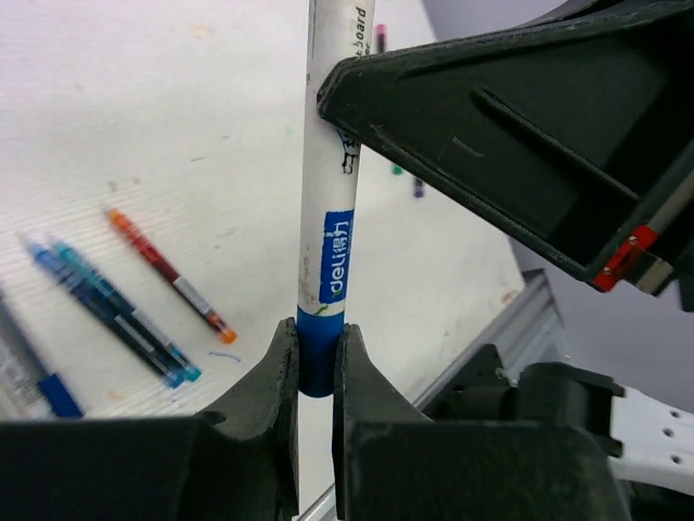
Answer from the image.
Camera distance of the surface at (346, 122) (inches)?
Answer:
3.8
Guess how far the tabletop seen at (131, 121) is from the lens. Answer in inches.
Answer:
11.1
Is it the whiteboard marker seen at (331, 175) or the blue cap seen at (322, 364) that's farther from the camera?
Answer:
blue cap
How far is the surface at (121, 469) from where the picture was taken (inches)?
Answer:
1.2
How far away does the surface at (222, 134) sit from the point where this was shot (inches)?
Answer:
12.8
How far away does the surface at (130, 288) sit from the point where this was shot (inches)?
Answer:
10.3
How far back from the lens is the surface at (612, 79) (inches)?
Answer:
4.0
